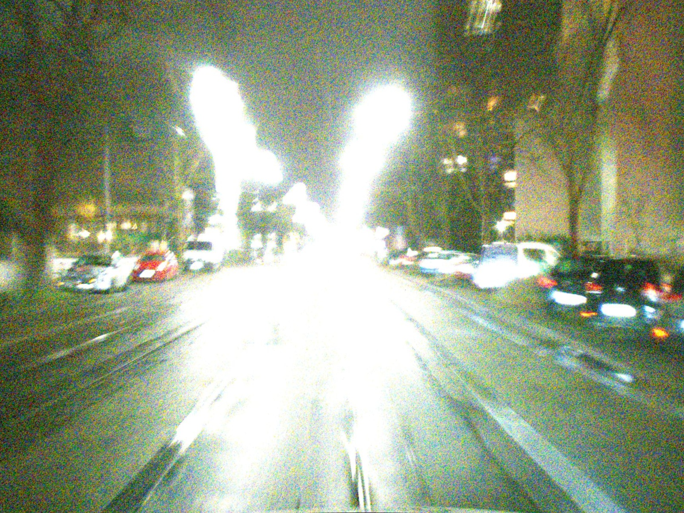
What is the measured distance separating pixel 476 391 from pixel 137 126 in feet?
252

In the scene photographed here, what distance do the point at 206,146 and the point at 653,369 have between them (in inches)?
1312

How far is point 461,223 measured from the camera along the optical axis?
64.6 m

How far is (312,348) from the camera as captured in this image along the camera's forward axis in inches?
418

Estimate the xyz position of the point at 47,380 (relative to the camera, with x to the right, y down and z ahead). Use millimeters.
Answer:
(-3490, 1398, 8303)

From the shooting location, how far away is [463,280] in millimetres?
29490

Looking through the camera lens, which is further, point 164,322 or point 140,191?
point 140,191

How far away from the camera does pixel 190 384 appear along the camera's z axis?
25.9 ft

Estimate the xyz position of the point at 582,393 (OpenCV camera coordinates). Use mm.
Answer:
(2701, 1464, 7671)

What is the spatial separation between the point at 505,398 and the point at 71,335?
8568 mm

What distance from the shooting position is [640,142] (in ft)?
108

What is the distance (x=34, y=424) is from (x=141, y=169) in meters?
76.2

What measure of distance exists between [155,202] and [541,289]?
2544 inches

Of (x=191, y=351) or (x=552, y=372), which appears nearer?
(x=552, y=372)

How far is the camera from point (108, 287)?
2542 centimetres

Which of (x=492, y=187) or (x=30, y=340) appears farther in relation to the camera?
(x=492, y=187)

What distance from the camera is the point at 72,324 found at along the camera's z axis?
15019mm

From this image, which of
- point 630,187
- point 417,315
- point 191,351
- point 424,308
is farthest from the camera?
point 630,187

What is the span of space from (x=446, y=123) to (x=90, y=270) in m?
19.6

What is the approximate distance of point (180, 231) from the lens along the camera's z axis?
1573 inches

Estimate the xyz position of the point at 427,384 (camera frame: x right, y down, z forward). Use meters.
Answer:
(1.01, 1.43, 8.13)

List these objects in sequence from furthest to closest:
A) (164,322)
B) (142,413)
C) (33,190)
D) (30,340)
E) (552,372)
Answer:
(33,190) → (164,322) → (30,340) → (552,372) → (142,413)

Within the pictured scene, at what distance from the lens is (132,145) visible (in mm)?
78985
